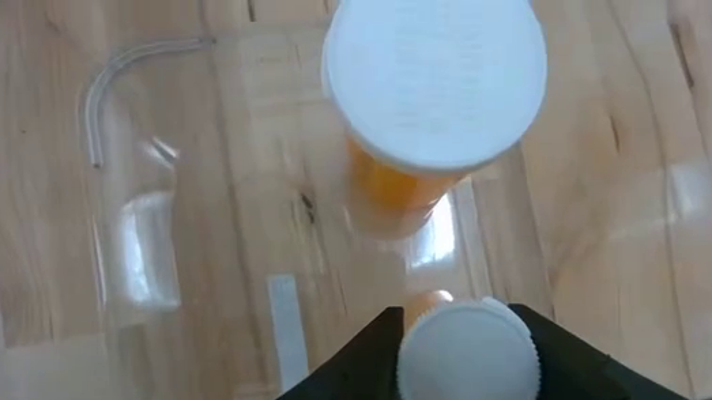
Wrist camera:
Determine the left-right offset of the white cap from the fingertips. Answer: Right 0.3 cm
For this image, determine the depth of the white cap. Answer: 8.3 cm
